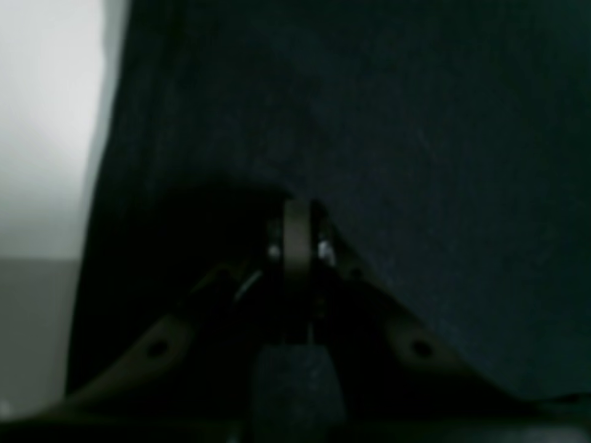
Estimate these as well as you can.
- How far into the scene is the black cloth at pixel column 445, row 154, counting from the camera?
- About 0.154 meters.
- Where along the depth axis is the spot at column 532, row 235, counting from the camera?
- About 0.174 meters.
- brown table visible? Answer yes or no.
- No.
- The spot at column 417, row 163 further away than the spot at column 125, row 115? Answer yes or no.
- Yes.
